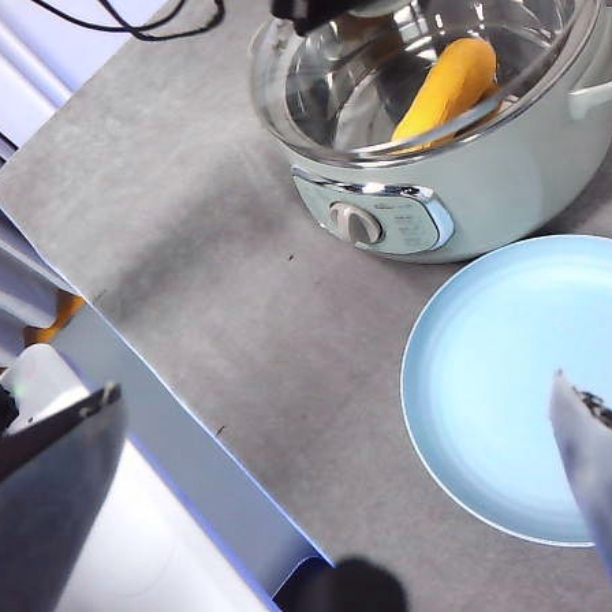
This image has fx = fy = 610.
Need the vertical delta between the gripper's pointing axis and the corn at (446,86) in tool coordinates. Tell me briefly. A correction of 42 millimetres up.
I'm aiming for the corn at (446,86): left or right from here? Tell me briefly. My answer: right.
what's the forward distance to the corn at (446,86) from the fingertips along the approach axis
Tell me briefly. The corn at (446,86): 360 millimetres.
